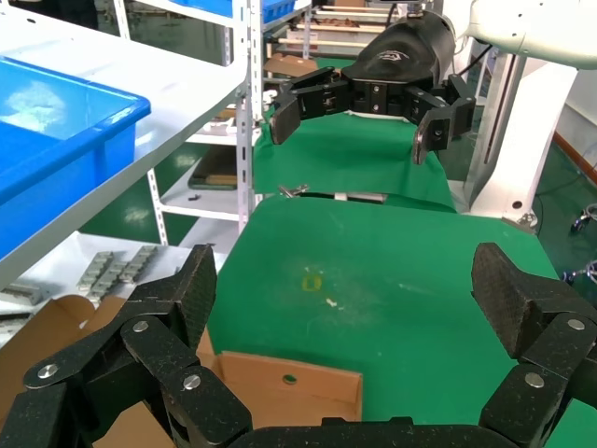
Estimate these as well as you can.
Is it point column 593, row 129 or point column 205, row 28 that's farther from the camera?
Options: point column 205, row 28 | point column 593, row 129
point column 205, row 28
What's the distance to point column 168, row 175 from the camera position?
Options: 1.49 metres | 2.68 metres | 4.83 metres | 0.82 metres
2.68 metres
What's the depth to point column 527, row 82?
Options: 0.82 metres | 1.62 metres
1.62 metres
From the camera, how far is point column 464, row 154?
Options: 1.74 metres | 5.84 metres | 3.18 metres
3.18 metres
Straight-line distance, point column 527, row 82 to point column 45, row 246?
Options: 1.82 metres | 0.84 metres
1.82 metres
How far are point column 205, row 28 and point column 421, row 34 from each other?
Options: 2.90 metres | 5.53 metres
5.53 metres
